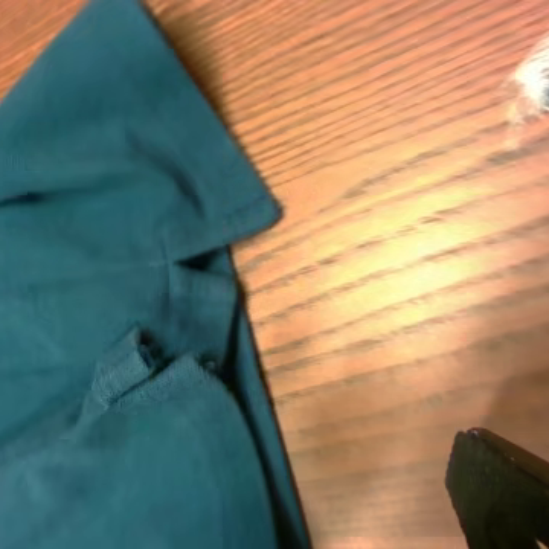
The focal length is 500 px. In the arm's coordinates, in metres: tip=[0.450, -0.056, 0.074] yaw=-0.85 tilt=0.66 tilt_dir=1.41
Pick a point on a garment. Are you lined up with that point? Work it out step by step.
Garment: pixel (34, 321)
Spot straight below the gripper: (327, 387)
Error right in the picture ≈ -0.133 m
Error up in the picture ≈ 0.020 m
Picture right, in the arm's axes = (cos(yaw), sin(yaw)) = (cos(-0.85), sin(-0.85)) = (0.660, -0.751)
Picture up, in the arm's axes = (-sin(yaw), cos(yaw)) = (0.751, 0.660)
Move = error right × picture right + error up × picture up = -0.133 × (0.660, -0.751) + 0.020 × (0.751, 0.660) = (-0.073, 0.113) m
New position = tip + move = (0.450, -0.056) + (-0.073, 0.113) = (0.377, 0.057) m
Distance to move = √((-0.073)² + 0.113²) = 0.135 m
Lined up (within 0.02 m)? 0.135 ≥ 0.02, so no
